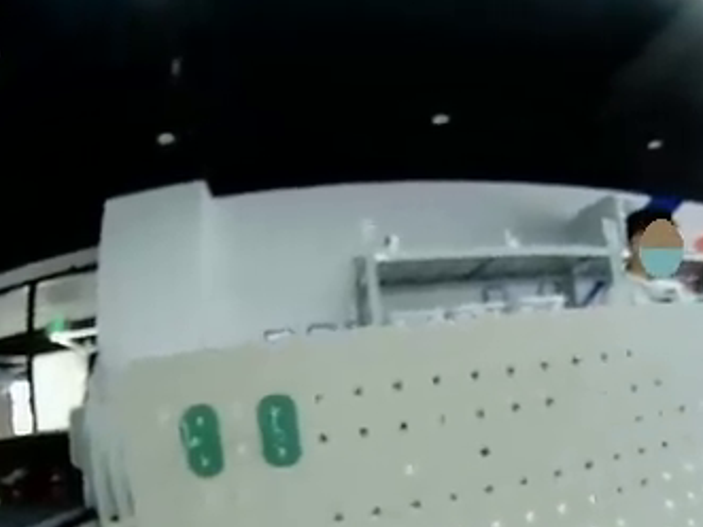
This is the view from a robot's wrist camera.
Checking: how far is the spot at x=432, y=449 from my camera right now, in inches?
The camera is 10.4 in from the spot at x=432, y=449.
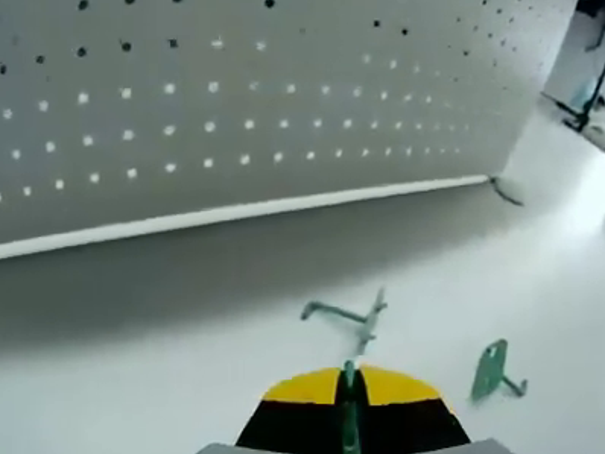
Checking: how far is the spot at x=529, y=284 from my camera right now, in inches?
The camera is 9.4 in from the spot at x=529, y=284.
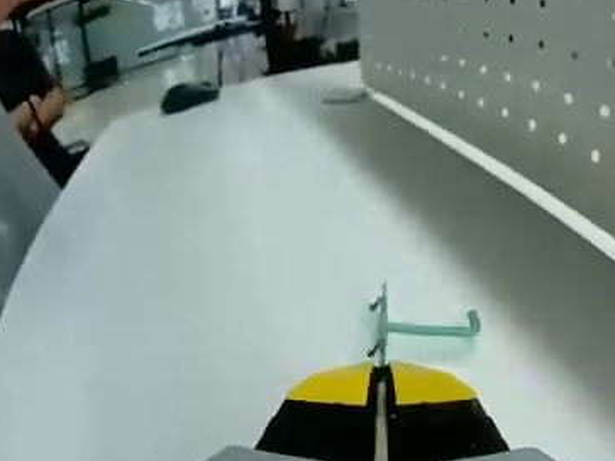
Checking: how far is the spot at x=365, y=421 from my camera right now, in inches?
The camera is 3.1 in from the spot at x=365, y=421.
